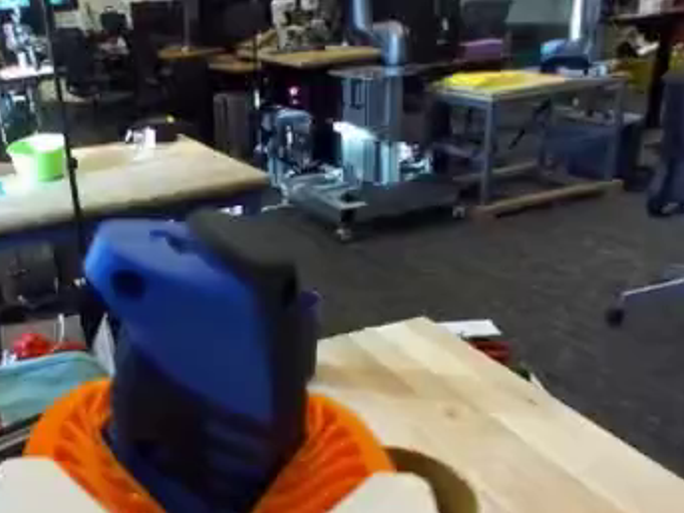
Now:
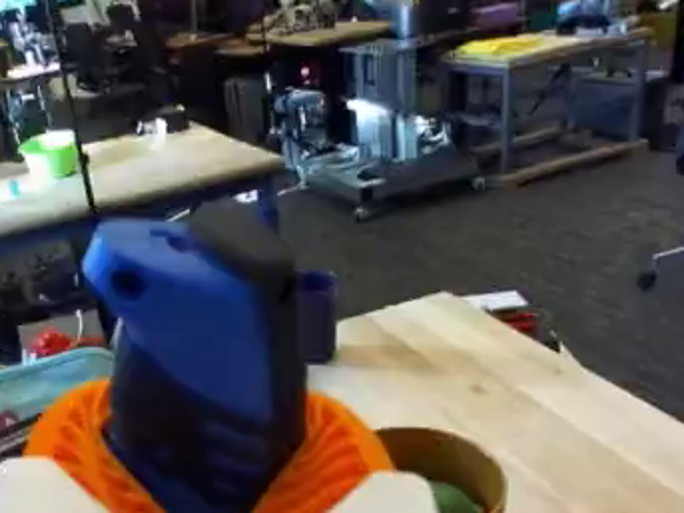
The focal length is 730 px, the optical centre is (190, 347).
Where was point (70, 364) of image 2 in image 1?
[54, 367]
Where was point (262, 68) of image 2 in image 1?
[251, 85]
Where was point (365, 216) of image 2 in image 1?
[346, 238]
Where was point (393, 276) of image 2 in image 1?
[370, 298]
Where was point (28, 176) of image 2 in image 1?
[15, 177]
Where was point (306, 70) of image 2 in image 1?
[294, 90]
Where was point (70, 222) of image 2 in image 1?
[54, 225]
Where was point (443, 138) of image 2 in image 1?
[425, 166]
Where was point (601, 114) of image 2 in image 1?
[578, 153]
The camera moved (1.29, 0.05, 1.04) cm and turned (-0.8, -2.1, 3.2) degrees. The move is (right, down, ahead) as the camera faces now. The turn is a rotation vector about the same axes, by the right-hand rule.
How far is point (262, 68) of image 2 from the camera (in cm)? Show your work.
In image 1: (251, 85)
Lens distortion: small
Corrected for the turn = (251, 85) rotated by (0.8, 2.1, -3.2) degrees = (263, 69)
Shift in x = 263 − 262 = 1 px, too small to triangulate
Estimated depth ≈ 436.5 cm
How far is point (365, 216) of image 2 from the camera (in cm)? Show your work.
In image 1: (346, 238)
Lens distortion: small
Corrected for the turn = (346, 238) rotated by (0.8, 2.1, -3.2) degrees = (368, 217)
Shift in x = 368 − 365 = 3 px, too small to triangulate
Estimated depth ≈ 359.5 cm
